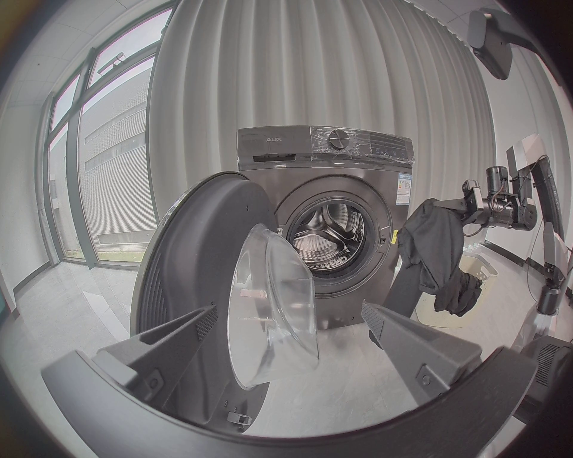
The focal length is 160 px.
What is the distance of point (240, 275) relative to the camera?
16.9cm

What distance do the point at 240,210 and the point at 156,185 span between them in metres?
0.976

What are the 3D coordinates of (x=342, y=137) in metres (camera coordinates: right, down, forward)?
(0.159, -0.261, 0.385)

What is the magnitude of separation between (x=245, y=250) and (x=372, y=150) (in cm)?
46.4

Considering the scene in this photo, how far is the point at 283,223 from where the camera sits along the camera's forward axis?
0.486 metres

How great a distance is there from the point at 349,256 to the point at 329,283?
6.01 inches

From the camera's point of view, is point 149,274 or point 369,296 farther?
point 369,296

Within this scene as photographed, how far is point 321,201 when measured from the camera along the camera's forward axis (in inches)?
18.13

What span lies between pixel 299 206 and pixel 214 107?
2.442 feet

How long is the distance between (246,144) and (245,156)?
3.5 centimetres

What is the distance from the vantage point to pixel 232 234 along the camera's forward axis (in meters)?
0.158

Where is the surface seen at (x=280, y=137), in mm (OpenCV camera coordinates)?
(-17, -256, 392)

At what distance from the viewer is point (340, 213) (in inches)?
30.13

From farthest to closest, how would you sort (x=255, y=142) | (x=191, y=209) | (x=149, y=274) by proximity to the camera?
(x=255, y=142) > (x=191, y=209) > (x=149, y=274)

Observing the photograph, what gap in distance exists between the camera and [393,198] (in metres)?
0.459

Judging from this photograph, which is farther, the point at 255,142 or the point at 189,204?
the point at 255,142

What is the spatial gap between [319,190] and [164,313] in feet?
1.489

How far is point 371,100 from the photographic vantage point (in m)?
0.700

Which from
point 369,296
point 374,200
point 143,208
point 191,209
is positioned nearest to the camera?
point 191,209

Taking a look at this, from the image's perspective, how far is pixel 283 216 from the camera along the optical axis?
477mm

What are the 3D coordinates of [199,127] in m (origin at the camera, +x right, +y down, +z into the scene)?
(-0.475, -0.556, 0.681)

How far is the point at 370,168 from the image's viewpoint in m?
0.425

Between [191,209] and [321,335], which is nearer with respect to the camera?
[191,209]
